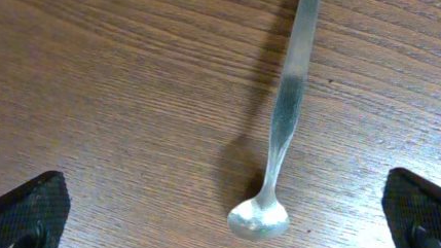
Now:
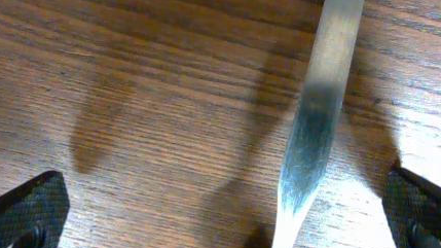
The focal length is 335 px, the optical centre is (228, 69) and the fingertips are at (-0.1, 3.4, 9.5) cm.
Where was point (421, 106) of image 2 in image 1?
[359, 85]
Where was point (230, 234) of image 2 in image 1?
[237, 177]
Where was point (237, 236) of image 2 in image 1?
[242, 179]
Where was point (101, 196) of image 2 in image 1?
[150, 146]
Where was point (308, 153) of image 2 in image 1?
[287, 107]
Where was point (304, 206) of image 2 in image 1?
[285, 144]
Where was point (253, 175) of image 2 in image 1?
[254, 132]
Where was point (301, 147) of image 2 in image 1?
[282, 104]
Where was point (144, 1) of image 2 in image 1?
[192, 17]
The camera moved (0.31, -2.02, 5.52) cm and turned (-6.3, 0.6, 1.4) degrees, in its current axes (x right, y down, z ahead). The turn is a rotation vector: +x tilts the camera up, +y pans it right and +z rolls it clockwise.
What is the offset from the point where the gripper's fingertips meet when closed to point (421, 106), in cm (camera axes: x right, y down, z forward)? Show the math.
Match in image 1: (359, 85)
Lens distortion: small
Without the rotation = (359, 85) rotated by (6.3, -0.6, -1.4) degrees = (355, 45)
Disparity in x = 355 − 421 = -66 px
Pixels from centre = 355 − 228 = 127 px
Depth = (focal length × move right − pixels from centre × move ahead) ÷ disparity = (335 × 0.31 − 127 × 5.52) ÷ (-66) = (103.85 − 701.04) ÷ (-66) = -597.19 ÷ (-66) = 9.0 cm
Right of the camera = (x − centre x) × depth ÷ focal length = (421 − 228) × 9.0 ÷ 335 = 5.2 cm
Down from the camera = (y − centre y) × depth ÷ focal length = (106 − 69) × 9.0 ÷ 335 = 1.0 cm
From the fingertips = (right, down, depth) − fingertips = (5.2, 1.0, 9.0) − (-0.1, 3.4, 9.5) = (5.3, -2.4, -0.5) cm
Between the fingers? no
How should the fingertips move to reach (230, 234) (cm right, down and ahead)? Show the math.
Match in image 1: (237, 177)
Lens distortion: small
Without the rotation = (237, 177) rotated by (6.3, -0.6, -1.4) degrees = (235, 137)
Disparity in y = 137 − 234 = -97 px
Pixels from centre = 137 − 69 = 68 px
Depth = (focal length × move down − pixels from centre × move ahead) ÷ disparity = (335 × (-2.02) − 68 × 5.52) ÷ (-97) = (-676.7 − 375.36) ÷ (-97) = -1052.06 ÷ (-97) = 10.8 cm
Right of the camera = (x − centre x) × depth ÷ focal length = (230 − 228) × 10.8 ÷ 335 = 0.1 cm
Down from the camera = (y − centre y) × depth ÷ focal length = (234 − 69) × 10.8 ÷ 335 = 5.3 cm
From the fingertips = (right, down, depth) − fingertips = (0.1, 5.3, 10.8) − (-0.1, 3.4, 9.5) = (0.2, 1.9, 1.3) cm
Between the fingers? no
